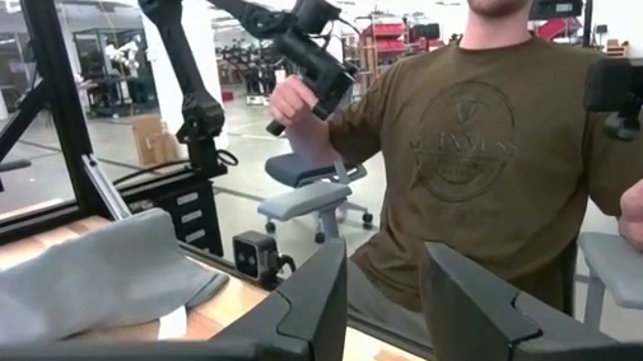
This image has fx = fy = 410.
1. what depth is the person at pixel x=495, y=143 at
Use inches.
approx. 22.2 inches
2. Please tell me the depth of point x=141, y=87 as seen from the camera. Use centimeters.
approx. 439.3 centimeters
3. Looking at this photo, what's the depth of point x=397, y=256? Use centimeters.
approx. 70.3 centimeters
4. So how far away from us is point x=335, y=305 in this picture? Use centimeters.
approx. 7.8 centimeters
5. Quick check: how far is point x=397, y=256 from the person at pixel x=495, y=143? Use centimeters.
approx. 25.6 centimeters
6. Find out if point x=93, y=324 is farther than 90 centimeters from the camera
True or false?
false
